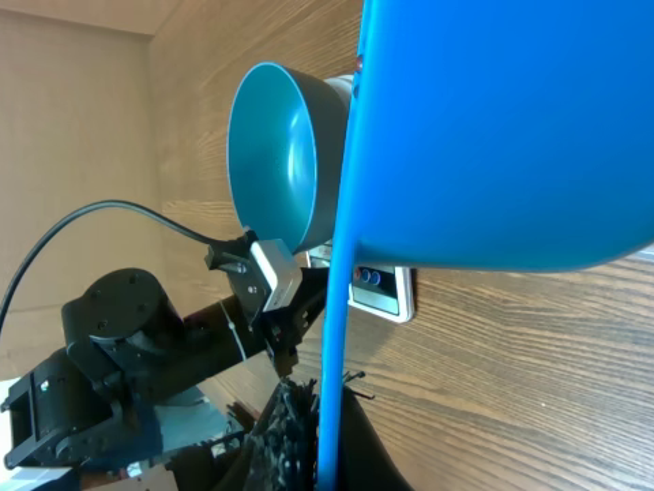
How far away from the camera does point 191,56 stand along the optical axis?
2.707 feet

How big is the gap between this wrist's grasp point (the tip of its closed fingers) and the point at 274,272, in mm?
221

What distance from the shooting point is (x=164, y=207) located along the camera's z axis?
3.606 ft

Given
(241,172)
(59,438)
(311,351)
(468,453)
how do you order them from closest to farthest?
(59,438) → (468,453) → (241,172) → (311,351)

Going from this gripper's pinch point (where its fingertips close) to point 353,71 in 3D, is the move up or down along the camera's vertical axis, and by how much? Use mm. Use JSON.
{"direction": "up", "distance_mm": 204}

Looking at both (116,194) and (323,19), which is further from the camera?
(116,194)

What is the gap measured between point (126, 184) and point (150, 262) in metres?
0.205

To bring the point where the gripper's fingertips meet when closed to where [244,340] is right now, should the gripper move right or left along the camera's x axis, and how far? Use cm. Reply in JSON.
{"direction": "left", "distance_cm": 6.7}

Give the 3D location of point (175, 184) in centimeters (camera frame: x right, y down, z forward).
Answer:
(-34.3, -13.7, 99.5)

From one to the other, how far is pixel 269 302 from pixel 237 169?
17.7 cm

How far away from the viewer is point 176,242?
1031 mm

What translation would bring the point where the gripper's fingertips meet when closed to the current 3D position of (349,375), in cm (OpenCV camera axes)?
(2.5, 11.1, 39.9)

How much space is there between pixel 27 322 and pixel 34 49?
0.601m

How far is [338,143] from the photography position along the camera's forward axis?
32.4 centimetres

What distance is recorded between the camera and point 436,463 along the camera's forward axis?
39.4cm

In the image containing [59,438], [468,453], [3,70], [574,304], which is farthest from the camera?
[3,70]

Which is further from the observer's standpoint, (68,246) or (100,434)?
(68,246)

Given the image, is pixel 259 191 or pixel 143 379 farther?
pixel 259 191

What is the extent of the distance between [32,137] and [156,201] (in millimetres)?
296

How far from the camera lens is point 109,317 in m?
0.292

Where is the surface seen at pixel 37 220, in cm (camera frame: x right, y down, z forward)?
(-65.0, -5.7, 98.2)

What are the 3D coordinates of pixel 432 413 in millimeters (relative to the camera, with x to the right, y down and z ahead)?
(94, 149, 392)

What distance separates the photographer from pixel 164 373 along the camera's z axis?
0.343 metres

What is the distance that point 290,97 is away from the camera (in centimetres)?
41.6

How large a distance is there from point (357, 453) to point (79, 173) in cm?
113.3

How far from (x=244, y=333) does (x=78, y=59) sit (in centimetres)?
93.0

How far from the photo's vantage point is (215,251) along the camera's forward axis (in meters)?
0.326
